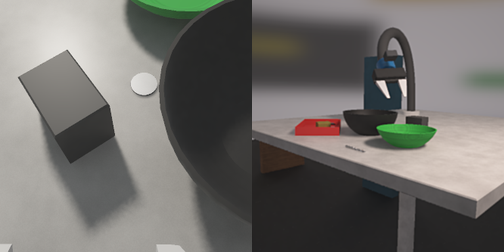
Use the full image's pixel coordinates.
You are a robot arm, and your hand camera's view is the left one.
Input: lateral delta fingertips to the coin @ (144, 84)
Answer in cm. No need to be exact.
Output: 4 centimeters right
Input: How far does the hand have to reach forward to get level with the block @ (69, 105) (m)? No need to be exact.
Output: 0.10 meters
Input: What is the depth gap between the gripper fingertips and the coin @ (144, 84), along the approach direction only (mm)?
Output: 171 millimeters
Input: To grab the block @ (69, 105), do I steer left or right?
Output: left
